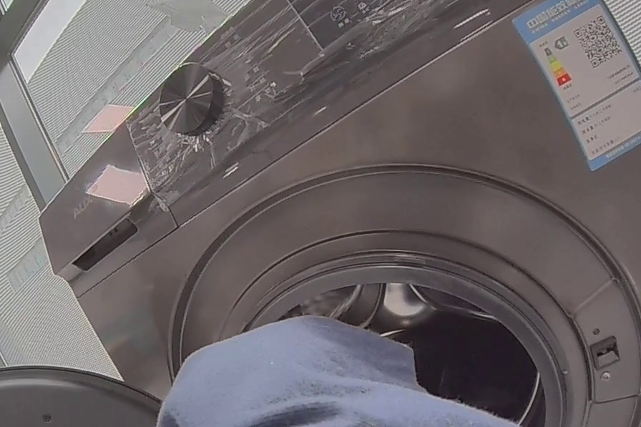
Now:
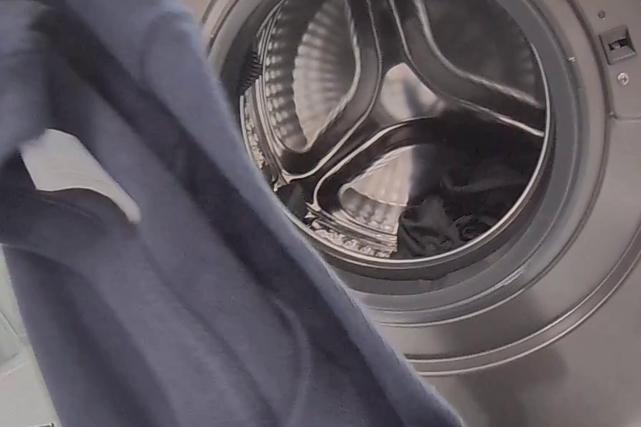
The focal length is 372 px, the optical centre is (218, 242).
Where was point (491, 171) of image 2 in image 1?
[481, 390]
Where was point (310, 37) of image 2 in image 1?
hidden
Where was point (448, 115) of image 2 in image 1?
[440, 317]
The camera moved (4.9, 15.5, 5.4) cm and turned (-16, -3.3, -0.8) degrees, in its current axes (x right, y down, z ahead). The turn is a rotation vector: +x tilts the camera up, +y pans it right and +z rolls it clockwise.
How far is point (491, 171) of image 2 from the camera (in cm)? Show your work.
In image 1: (481, 390)
Lens distortion: too large to triangulate
Estimated depth ≈ 34.2 cm
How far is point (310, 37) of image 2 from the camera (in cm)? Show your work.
In image 1: hidden, so can't triangulate
Estimated depth ≈ 51.8 cm
